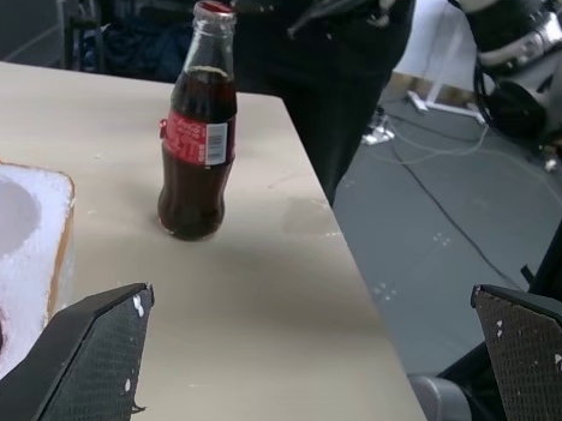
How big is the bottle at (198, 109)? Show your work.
True size ≈ 17.6 cm
Edge pixels: (192, 239), (204, 1)
Size in the image = √((204 - 192)² + (239 - 1)²) = 238 px
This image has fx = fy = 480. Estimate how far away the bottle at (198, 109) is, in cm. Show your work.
Distance from the camera = focal length · true size / size in the image = 480 · 17.6 / 238 = 35.5 cm
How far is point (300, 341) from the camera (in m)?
0.34
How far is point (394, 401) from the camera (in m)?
0.32
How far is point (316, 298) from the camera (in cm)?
38.0
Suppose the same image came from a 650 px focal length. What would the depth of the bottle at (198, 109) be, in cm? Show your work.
Distance from the camera = focal length · true size / size in the image = 650 · 17.6 / 238 = 48.1 cm
